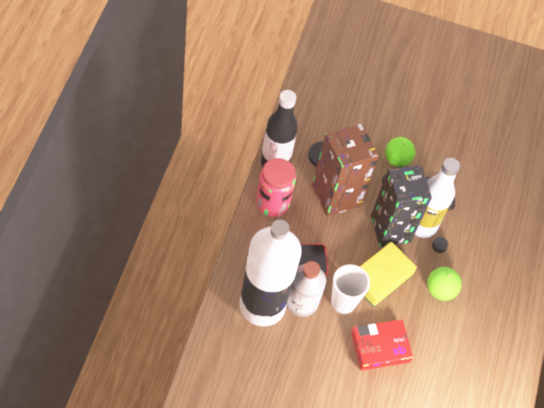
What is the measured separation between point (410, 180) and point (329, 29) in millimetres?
538

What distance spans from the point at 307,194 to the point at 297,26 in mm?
1390

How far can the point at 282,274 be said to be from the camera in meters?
1.76

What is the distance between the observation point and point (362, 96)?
87.95 inches

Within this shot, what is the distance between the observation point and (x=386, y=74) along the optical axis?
7.446 feet

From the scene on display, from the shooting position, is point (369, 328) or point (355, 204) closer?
point (369, 328)

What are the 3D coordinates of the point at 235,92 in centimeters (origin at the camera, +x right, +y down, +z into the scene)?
(-11.2, -34.7, 322.2)

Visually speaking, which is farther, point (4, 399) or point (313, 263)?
point (4, 399)

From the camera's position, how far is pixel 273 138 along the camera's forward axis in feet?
6.59

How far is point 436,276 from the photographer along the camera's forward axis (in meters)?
1.98

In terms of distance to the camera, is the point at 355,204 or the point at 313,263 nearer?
the point at 313,263

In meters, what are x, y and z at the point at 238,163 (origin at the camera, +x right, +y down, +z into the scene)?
(-0.100, -0.120, 3.095)

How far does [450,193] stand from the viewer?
194.8 cm

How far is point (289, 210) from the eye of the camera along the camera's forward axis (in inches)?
81.79

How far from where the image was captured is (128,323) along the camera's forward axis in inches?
110.68

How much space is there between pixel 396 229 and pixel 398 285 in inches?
4.26

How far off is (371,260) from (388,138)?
31.6cm
